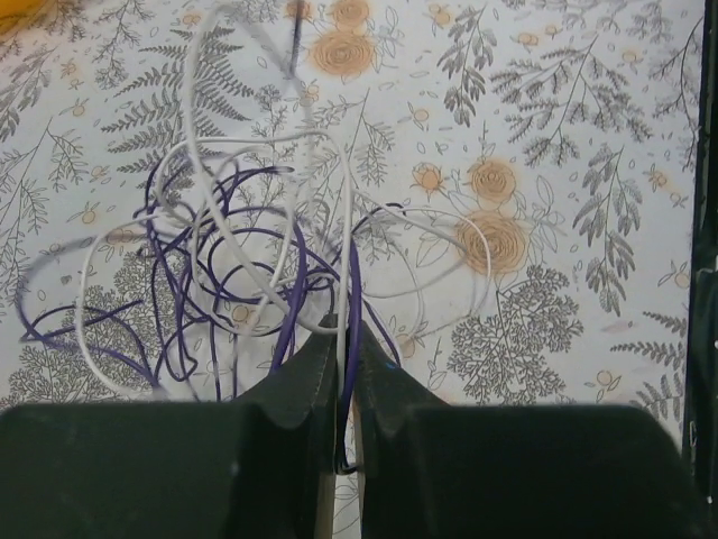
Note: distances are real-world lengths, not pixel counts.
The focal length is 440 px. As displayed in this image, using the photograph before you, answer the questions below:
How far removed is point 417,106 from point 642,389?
209 millimetres

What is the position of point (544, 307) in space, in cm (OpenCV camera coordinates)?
(10.5, 1.8, 23.6)

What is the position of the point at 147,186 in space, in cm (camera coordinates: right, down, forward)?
(-12.9, -5.5, 27.8)

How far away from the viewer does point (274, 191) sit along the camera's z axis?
0.890 ft

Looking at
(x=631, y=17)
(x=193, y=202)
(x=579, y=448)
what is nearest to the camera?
(x=579, y=448)

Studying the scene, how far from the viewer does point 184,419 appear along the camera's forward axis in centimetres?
3.3

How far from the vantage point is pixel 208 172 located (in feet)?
0.915

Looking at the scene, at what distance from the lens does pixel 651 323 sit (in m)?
0.229

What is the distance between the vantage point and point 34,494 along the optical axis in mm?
30

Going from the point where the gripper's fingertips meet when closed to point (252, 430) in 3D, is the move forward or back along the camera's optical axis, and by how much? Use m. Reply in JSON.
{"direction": "back", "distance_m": 0.109}

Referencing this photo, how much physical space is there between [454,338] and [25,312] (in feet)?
0.802

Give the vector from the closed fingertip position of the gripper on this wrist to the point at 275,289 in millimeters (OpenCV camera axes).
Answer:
(-41, -9, 99)

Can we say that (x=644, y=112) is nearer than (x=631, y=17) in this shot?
Yes

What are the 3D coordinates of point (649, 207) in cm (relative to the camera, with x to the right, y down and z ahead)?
(17.4, -3.9, 25.3)

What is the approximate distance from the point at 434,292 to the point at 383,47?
0.602 feet

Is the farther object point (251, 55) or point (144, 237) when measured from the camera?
point (251, 55)

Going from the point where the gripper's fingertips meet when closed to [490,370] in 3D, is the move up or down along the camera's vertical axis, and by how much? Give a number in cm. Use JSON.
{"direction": "down", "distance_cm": 3.2}

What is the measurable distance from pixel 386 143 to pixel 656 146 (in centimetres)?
16.6

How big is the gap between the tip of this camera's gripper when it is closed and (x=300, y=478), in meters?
0.091

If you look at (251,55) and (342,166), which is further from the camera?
(251,55)

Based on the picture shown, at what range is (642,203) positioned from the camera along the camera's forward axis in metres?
0.255

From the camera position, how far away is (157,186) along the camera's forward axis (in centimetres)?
27.7

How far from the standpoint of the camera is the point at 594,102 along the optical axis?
28.2 cm

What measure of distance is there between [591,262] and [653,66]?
0.508 ft

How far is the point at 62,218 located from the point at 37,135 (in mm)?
74

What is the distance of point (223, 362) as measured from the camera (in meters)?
0.235

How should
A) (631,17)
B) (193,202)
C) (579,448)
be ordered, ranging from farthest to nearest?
(631,17) > (193,202) > (579,448)
